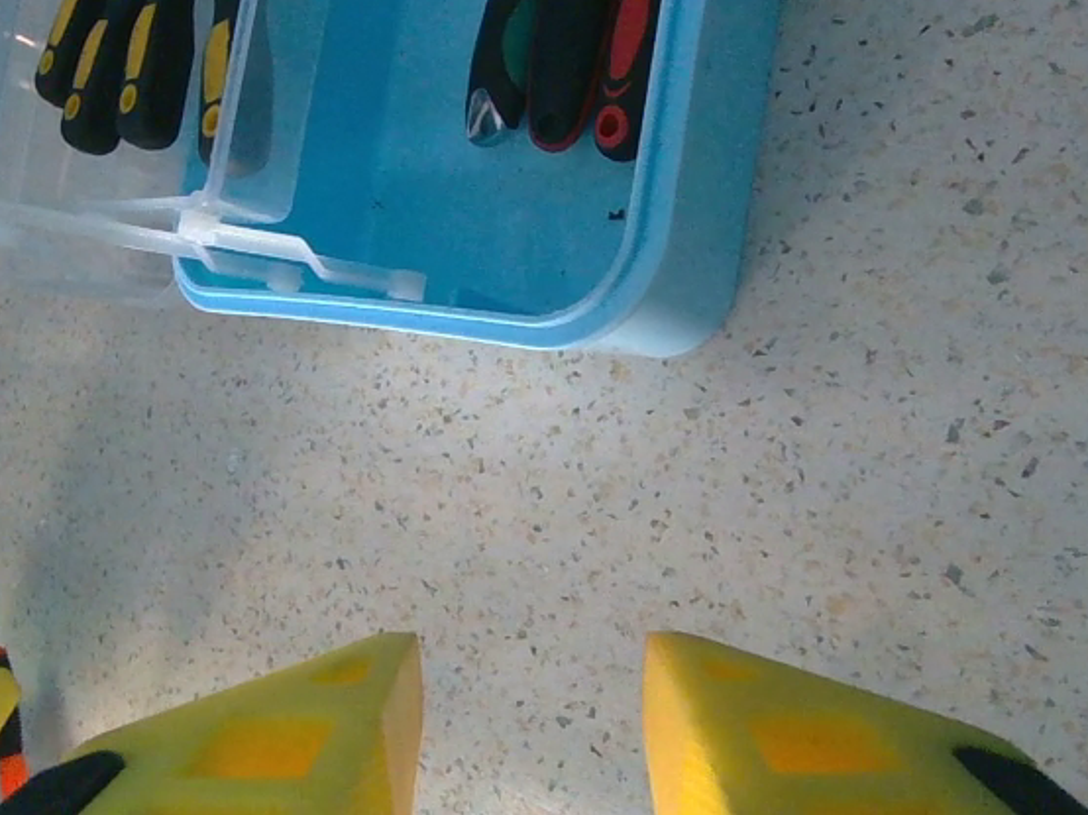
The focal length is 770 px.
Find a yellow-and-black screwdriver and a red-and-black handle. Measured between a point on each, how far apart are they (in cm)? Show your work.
Yellow-and-black screwdriver: pixel (156, 69), depth ≈ 21.3 cm
Red-and-black handle: pixel (619, 124), depth ≈ 20.8 cm
Gap across the image ≈ 13.0 cm
Depth gap = 21.3 - 20.8 = 0.5 cm
Distance = √(gap across the image² + depth gap²) = √(13.0² + 0.5²) = 13.0 cm
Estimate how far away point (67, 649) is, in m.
0.358
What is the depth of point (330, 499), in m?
0.276
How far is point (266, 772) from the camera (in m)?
0.071
